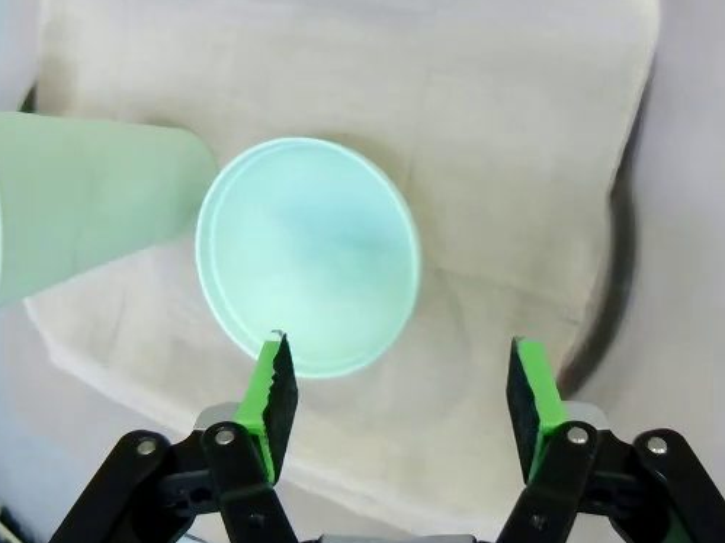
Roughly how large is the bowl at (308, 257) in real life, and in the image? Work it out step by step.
Real size ≈ 11.4 cm
Edges: (308, 138), (308, 378)
Apparent size = 378 − 138 = 240 px
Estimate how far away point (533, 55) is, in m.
0.237
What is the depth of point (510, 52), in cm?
24.1
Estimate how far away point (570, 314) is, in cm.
24.6
